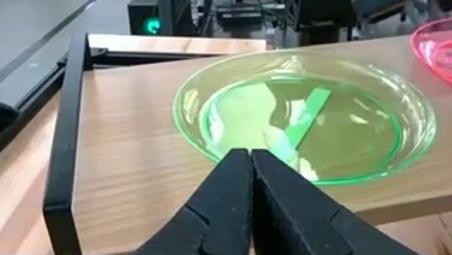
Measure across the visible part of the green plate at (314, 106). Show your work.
True size ~ 15.9 cm
Edges: (183, 87), (430, 142)
Size in the image = sqrt((430 - 183)**2 + (142 - 87)**2) = 253 px
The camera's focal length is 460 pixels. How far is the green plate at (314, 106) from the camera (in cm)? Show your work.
Distance from the camera = focal length * true size / size in the image = 460 * 15.9 / 253 = 28.9 cm
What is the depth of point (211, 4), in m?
2.921
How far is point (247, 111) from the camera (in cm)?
30.7
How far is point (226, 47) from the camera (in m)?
0.773
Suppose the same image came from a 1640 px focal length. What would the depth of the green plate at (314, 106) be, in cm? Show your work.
Distance from the camera = focal length * true size / size in the image = 1640 * 15.9 / 253 = 103.1 cm
